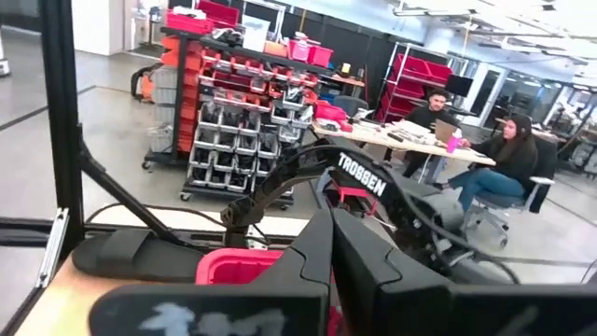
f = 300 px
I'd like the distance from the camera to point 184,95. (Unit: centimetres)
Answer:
233.8 centimetres.
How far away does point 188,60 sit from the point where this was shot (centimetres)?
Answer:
223.1 centimetres.
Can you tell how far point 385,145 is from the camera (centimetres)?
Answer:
240.6 centimetres.
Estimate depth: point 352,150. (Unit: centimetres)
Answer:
43.6 centimetres.
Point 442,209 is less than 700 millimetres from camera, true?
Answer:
Yep.
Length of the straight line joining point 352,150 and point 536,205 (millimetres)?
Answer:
3251 millimetres.
